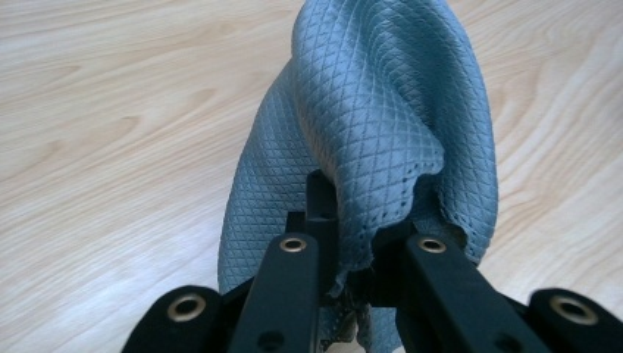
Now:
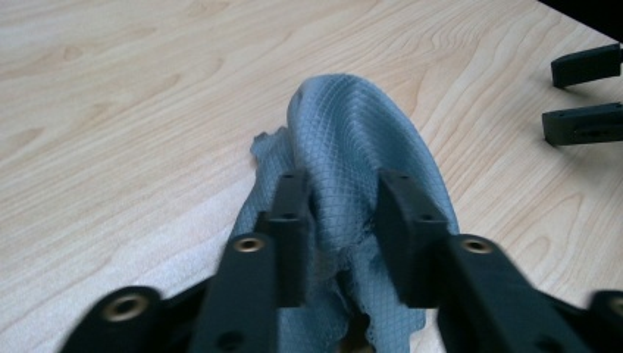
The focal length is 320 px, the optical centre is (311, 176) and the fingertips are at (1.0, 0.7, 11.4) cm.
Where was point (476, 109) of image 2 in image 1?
[597, 102]
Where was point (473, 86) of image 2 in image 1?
[592, 80]
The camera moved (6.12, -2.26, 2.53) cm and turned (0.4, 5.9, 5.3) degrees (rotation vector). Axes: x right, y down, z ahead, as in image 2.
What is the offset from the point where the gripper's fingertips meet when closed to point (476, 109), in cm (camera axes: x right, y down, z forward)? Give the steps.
In image 1: (597, 102)
Lens distortion: small
With the camera's turn undone = (597, 102) rotated by (-0.4, -5.9, -5.3) degrees = (535, 88)
Shift in x = 535 − 476 = 59 px
Pixels from centre = 535 − 311 = 224 px
Depth = (focal length × move right − pixels from centre × move ahead) / shift = (320 × 6.12 − 224 × 2.53) / 59 = (1958.4 − 566.72) / 59 = 1391.68 / 59 = 23.6 cm
Right of the camera = (x − centre x) × depth / focal length = (476 − 311) × 23.6 / 320 = 12.2 cm
Down from the camera = (y − centre y) × depth / focal length = (109 − 176) × 23.6 / 320 = -4.9 cm
Offset = (right, down, depth) − fingertips = (12.2, -4.9, 23.6) − (1.0, 0.7, 11.4) = (11.2, -5.6, 12.2) cm
Would closing now pinch that exact spot? no
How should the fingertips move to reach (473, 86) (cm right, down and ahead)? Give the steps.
In image 1: (592, 80)
Lens distortion: small
With the camera's turn undone = (592, 80) rotated by (-0.4, -5.9, -5.3) degrees = (529, 68)
Shift in x = 529 − 473 = 56 px
Pixels from centre = 529 − 311 = 218 px
Depth = (focal length × move right − pixels from centre × move ahead) / shift = (320 × 6.12 − 218 × 2.53) / 56 = (1958.4 − 551.54) / 56 = 1406.86 / 56 = 25.1 cm
Right of the camera ≈ 12.8 cm
Down from the camera ≈ -7.2 cm
Offset = (right, down, depth) − fingertips = (12.8, -7.2, 25.1) − (1.0, 0.7, 11.4) = (11.8, -7.9, 13.7) cm
Would closing now pinch that exact spot? no
